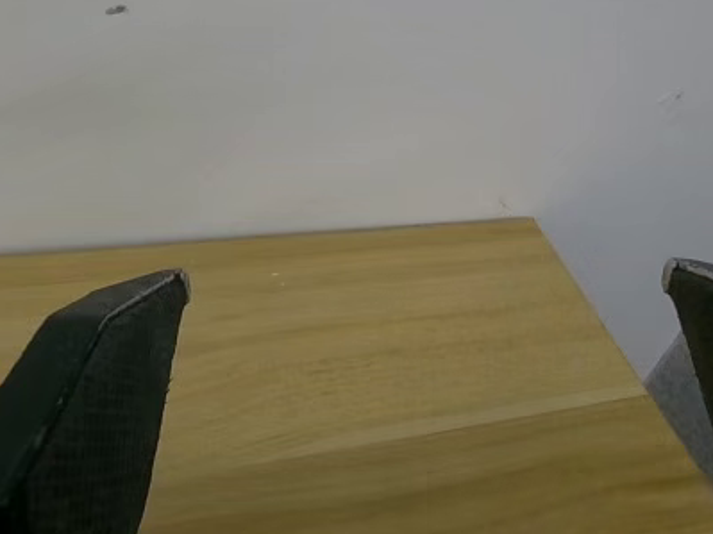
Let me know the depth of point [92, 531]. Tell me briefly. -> Point [92, 531] has a depth from the camera of 7.2 centimeters.
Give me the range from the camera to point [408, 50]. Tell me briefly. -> The camera is separated from point [408, 50] by 23.9 centimeters.
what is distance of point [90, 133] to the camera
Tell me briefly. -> From where the picture was taken, point [90, 133] is about 23.1 centimeters away.
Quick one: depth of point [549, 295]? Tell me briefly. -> Point [549, 295] appears at a camera distance of 29.7 centimeters.
